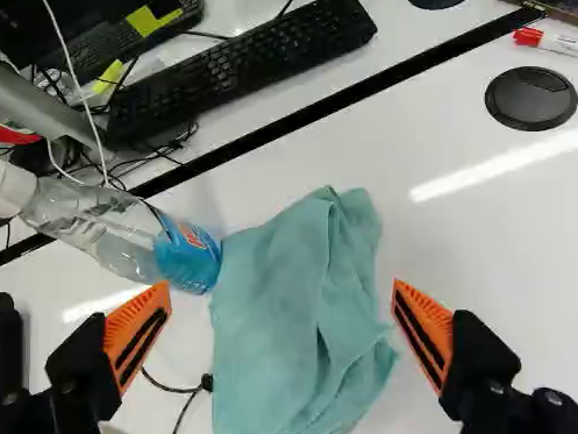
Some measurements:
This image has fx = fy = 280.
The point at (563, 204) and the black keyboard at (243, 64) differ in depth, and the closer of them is the point at (563, 204).
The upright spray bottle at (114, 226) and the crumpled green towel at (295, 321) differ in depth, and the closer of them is the upright spray bottle.
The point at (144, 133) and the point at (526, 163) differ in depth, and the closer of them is the point at (526, 163).
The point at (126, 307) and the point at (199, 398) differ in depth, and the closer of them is the point at (126, 307).
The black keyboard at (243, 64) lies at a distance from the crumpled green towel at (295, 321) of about 37.0 cm.
